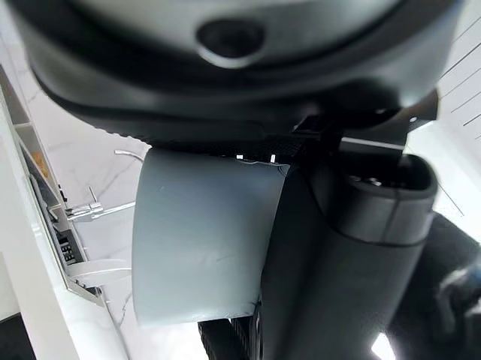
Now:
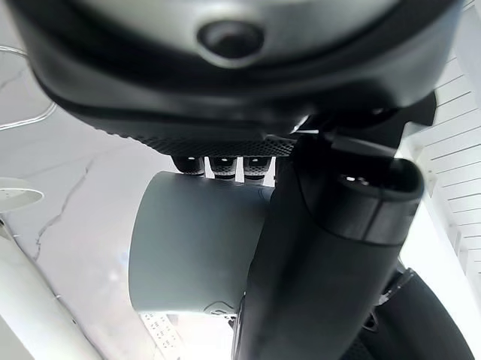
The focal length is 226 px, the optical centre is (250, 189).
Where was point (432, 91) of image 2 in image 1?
on the gripper
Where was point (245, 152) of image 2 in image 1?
on the gripper
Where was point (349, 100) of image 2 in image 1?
on the gripper
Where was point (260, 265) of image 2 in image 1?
on the gripper
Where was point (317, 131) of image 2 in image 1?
on the gripper
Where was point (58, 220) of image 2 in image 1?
hidden
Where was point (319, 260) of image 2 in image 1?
on the gripper
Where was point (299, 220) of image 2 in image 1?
on the gripper
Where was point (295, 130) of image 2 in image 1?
on the gripper
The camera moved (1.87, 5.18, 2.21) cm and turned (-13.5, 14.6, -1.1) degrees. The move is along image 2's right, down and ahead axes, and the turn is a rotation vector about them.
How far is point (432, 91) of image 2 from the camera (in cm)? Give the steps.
Match in image 1: it moves with the camera, so can't triangulate
Depth: about 5.6 cm
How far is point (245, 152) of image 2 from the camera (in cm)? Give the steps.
Match in image 1: it moves with the camera, so can't triangulate
Depth: about 9.0 cm
